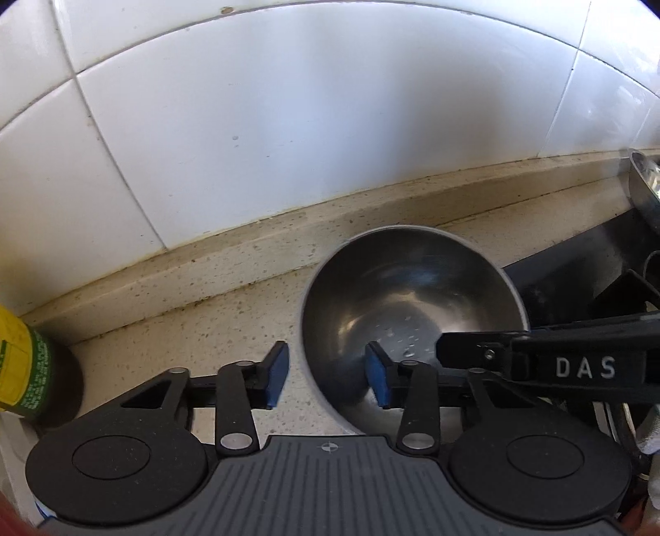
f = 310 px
> If I'm looking through this camera, how far away is the spot at pixel (471, 224)? Roughly is fine. Say it as you would aloud.
Twenty-four centimetres.
> The spot at pixel (559, 351) — depth? Roughly is fine. Say it as you would aloud.
Seven centimetres.
> Using depth, how far is the spot at pixel (471, 224) from the spot at pixel (361, 180)? Roughly is fine. Say it as you would aloud.
Eleven centimetres.
> Please report the distance between the lens and the spot at pixel (135, 351). Roughly is fine. Say it as you would aloud.
Eighteen centimetres.
> The spot at pixel (347, 16) to the spot at pixel (248, 422), how far? Roughly is fine. Say it as you would aloud.
Sixteen centimetres.
> What depth would a depth sensor at the camera report for the spot at pixel (248, 422)? Roughly is fine. Say it as you would aloud.
Seven centimetres.
> Depth to the spot at pixel (290, 71), please. Roughly is fine. Say it as you would aloud.
Twelve centimetres.
> The spot at pixel (347, 16) vs the spot at pixel (361, 180): is the first one nearer the camera? Yes or no?
Yes.
